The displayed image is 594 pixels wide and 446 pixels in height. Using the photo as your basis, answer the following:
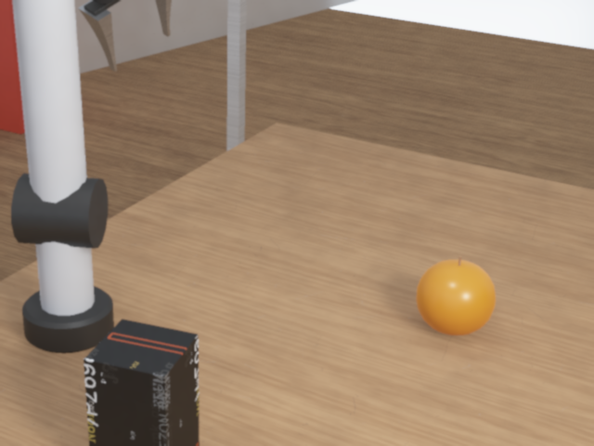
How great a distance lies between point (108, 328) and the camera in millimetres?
1027

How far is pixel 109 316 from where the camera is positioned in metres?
1.02

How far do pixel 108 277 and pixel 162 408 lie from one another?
15.72 inches

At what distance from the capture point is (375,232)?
1.29 meters

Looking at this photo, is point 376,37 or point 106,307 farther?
point 376,37

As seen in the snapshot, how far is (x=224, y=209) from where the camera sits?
1340 mm

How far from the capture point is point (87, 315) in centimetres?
101.0

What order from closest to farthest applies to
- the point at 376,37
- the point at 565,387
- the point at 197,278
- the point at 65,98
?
the point at 65,98
the point at 565,387
the point at 197,278
the point at 376,37

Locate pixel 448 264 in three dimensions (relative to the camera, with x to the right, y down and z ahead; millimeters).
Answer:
(159, 43, 1050)

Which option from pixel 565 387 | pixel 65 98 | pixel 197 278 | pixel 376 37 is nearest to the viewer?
pixel 65 98

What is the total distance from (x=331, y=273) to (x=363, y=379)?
0.22m

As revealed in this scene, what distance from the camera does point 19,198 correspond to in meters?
0.96

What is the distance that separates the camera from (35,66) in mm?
895

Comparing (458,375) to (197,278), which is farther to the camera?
(197,278)

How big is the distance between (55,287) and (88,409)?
0.22m

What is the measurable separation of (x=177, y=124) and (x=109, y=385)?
10.043 feet

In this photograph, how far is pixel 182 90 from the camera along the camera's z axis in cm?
417.1

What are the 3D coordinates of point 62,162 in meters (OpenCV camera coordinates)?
(-0.220, -0.057, 0.938)

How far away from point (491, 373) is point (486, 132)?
2919 millimetres

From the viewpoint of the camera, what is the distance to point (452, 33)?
204.46 inches

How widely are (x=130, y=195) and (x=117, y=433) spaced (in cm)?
240.7

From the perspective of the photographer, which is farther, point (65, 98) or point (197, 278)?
point (197, 278)

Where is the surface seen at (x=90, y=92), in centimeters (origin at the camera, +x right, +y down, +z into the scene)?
(-84.8, -53.5, 410.6)
